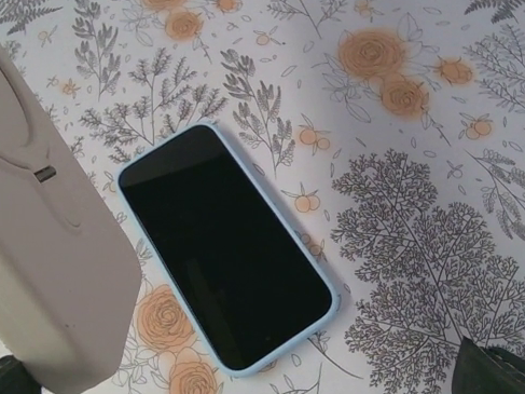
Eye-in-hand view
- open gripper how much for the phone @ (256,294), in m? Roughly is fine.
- 0.07 m
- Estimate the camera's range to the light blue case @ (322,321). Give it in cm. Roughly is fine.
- 24 cm
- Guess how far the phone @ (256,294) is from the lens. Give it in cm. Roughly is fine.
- 25 cm
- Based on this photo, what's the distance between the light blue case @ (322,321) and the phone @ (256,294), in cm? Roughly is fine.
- 4 cm
